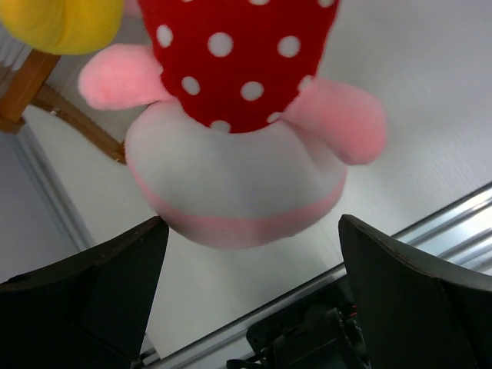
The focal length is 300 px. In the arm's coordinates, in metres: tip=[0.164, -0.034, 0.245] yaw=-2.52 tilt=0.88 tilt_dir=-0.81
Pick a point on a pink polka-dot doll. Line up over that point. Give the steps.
Pink polka-dot doll: at (243, 144)
Going straight down, the gripper lands at: (251, 223)
Error right in the picture ~ 0.003 m
Error up in the picture ~ 0.035 m
Picture right, in the arm's axes = (cos(yaw), sin(yaw)) = (cos(-2.52), sin(-2.52)) = (-0.813, -0.582)
Picture up, in the arm's axes = (-sin(yaw), cos(yaw)) = (0.582, -0.813)
Move = error right * picture right + error up * picture up = 0.003 * (-0.813, -0.582) + 0.035 * (0.582, -0.813) = (0.018, -0.030) m
New position = tip + move = (0.164, -0.034) + (0.018, -0.030) = (0.182, -0.064) m
Length of the move = sqrt(0.018**2 + (-0.030)**2) = 0.035 m
Lined up already (within 0.02 m)? 0.035 >= 0.02, so no
